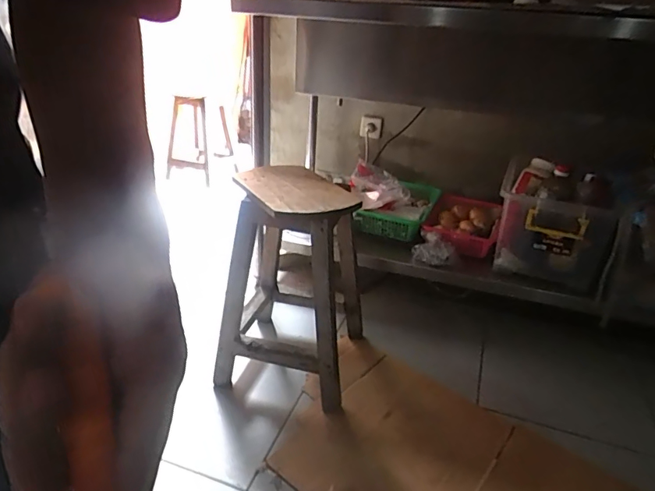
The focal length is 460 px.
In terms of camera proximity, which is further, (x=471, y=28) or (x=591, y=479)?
(x=471, y=28)

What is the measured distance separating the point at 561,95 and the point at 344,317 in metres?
0.878

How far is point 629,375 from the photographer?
3.708 ft

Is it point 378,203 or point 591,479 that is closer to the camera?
point 591,479

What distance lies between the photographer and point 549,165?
1.316 metres

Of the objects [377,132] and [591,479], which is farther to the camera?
[377,132]

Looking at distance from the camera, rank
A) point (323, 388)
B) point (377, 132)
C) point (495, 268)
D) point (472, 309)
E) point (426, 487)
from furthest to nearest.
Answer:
point (377, 132)
point (472, 309)
point (495, 268)
point (323, 388)
point (426, 487)

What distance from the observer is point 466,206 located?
1.522 meters

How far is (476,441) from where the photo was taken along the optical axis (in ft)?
3.329

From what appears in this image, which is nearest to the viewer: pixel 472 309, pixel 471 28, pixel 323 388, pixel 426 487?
pixel 426 487

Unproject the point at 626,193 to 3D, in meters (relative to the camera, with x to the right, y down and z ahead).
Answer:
(0.763, -0.132, 1.181)

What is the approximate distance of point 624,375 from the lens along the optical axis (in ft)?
3.710

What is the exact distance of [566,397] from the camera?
1188 millimetres

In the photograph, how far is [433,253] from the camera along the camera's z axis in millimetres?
1316

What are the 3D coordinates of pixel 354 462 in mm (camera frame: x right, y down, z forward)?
(55, 442, 941)

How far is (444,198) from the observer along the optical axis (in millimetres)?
1605

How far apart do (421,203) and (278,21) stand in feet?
2.712

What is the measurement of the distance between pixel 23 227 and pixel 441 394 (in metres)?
0.980

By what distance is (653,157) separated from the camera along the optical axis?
1182mm

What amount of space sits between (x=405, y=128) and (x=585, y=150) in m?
0.577

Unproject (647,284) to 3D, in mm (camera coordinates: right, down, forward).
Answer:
(817, 99, 1181)

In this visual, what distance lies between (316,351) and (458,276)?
467 millimetres

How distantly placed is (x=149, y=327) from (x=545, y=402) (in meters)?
1.223
